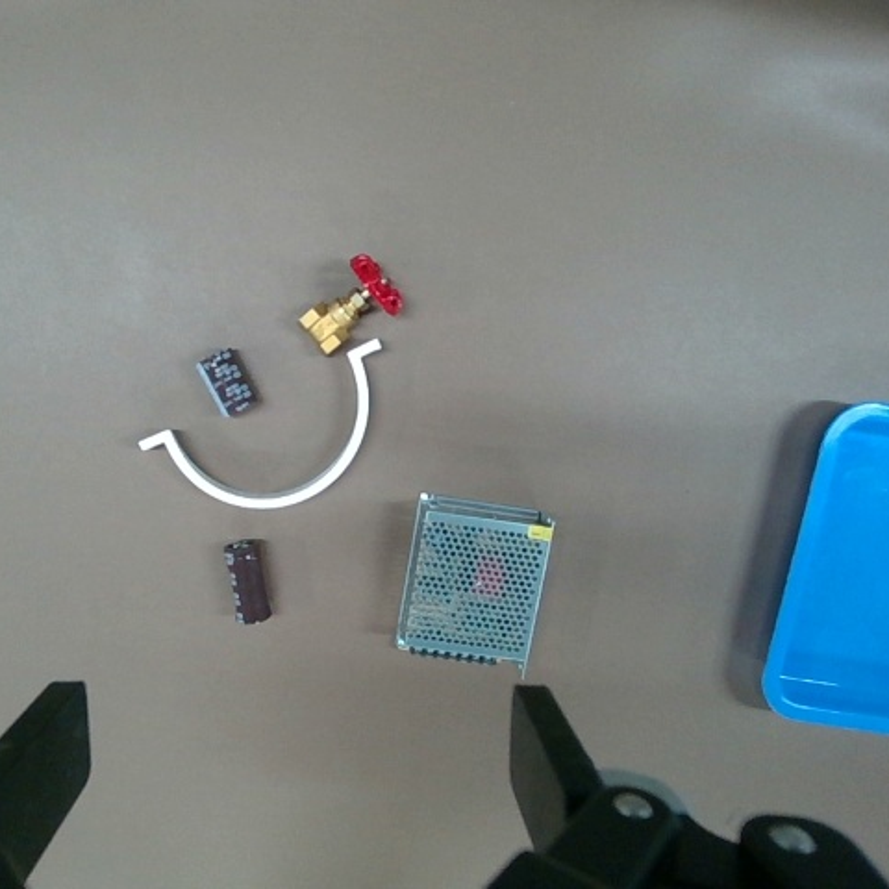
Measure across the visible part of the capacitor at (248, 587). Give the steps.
True span ~ 6.7 cm
Edge pixels: (243, 539), (253, 622)
Span in the image = sqrt((253 - 243)**2 + (622 - 539)**2) = 84 px
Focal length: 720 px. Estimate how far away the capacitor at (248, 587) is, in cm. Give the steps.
Distance from the camera = focal length * true span / span in the image = 720 * 6.7 / 84 = 57.4 cm
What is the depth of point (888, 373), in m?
0.57
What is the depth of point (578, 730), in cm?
61.0
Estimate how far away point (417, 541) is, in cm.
56.3
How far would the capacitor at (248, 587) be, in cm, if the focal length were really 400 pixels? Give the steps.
Distance from the camera = focal length * true span / span in the image = 400 * 6.7 / 84 = 31.9 cm
